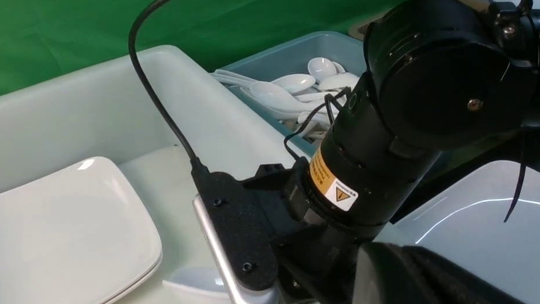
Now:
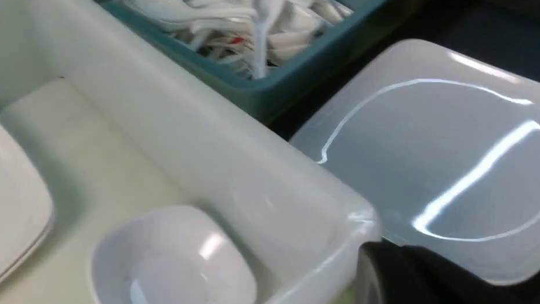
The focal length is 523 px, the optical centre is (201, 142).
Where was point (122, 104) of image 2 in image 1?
[231, 171]
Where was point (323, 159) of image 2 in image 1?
hidden
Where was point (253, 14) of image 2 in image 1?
hidden
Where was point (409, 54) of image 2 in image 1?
[503, 174]
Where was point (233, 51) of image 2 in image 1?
hidden
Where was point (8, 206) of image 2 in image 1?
[121, 243]
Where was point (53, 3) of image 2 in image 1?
[186, 81]
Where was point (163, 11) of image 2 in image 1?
[273, 101]
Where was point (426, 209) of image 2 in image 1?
out of view
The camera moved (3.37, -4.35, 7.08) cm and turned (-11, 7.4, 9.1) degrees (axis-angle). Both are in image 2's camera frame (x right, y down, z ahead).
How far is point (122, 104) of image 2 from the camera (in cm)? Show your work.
Same point in image 1: (231, 171)
Lens distortion: small
Without the rotation = (231, 171) rotated by (11, -7.4, -9.1) degrees = (160, 71)
Disparity in x = 160 - 122 = 38 px
Pixels from centre = 160 - 201 = -41 px
Depth = (focal length * move right - pixels from centre * move ahead) / disparity = (523 * 3.37 - (-41) * 7.08) / 38 = (1762.51 - (-290.28)) / 38 = 2052.79 / 38 = 54.0 cm
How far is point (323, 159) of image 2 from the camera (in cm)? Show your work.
Same point in image 1: hidden, so can't triangulate
Estimated depth: about 52.3 cm
